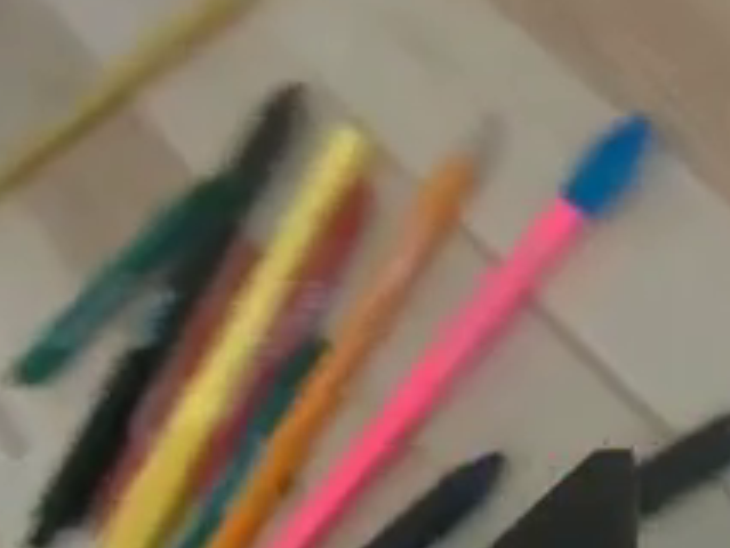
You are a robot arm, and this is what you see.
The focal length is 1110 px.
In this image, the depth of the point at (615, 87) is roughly 250 millimeters.
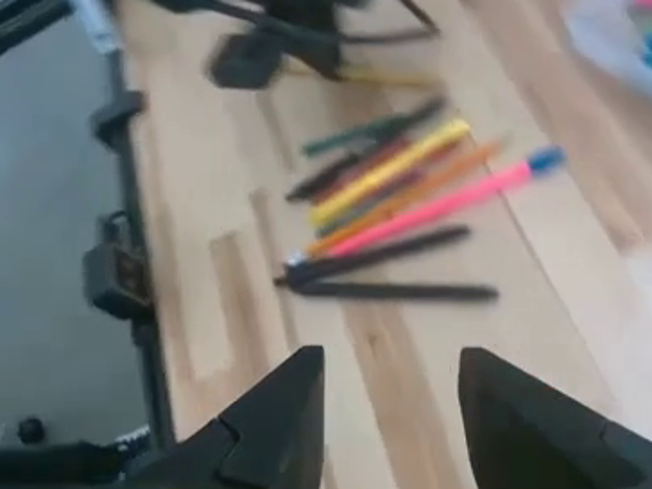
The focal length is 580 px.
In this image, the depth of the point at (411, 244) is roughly 402 millimeters.
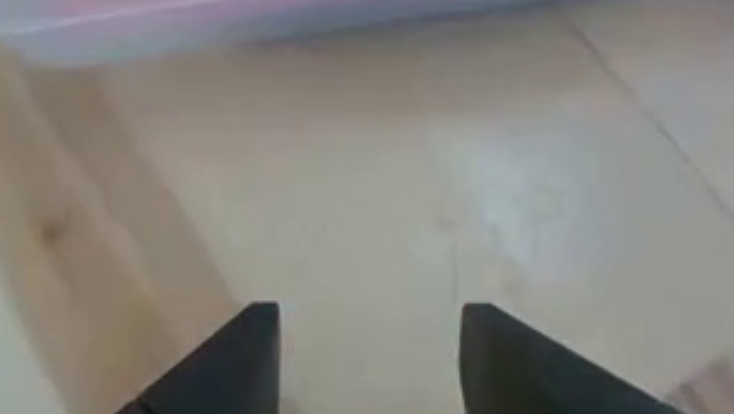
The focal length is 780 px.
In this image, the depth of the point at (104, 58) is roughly 172 millimeters.
